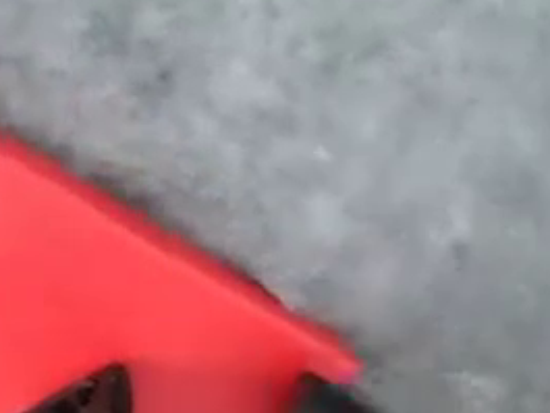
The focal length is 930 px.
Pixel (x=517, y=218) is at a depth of 120 mm.
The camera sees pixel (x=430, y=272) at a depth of 122 mm.
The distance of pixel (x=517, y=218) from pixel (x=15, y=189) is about 62 mm.
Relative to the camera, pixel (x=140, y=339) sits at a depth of 114 mm.
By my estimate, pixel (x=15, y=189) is 106 mm from the camera.
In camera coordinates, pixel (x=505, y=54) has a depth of 112 mm.
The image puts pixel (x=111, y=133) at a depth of 110 mm.
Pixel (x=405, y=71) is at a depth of 111 mm.
